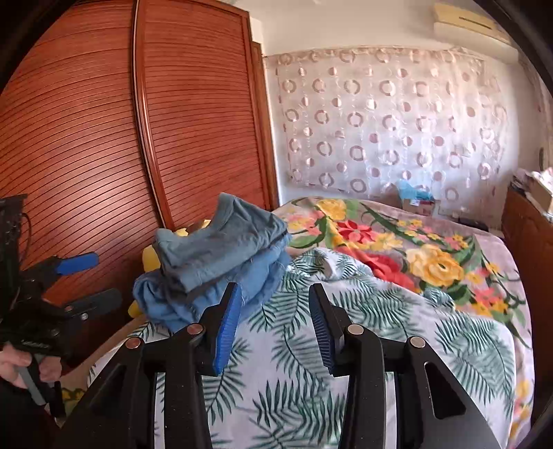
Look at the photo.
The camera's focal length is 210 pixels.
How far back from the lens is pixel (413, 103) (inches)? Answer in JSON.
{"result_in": 48.8}
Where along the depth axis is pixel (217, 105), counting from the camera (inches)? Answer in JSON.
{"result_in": 33.9}
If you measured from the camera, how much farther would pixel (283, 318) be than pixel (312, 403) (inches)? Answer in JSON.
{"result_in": 5.3}
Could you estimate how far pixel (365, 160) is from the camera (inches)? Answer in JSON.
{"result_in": 68.3}
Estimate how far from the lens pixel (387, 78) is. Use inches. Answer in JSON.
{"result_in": 49.0}
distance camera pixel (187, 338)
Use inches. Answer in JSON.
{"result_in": 2.8}
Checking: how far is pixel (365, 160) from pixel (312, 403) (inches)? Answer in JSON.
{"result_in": 76.1}
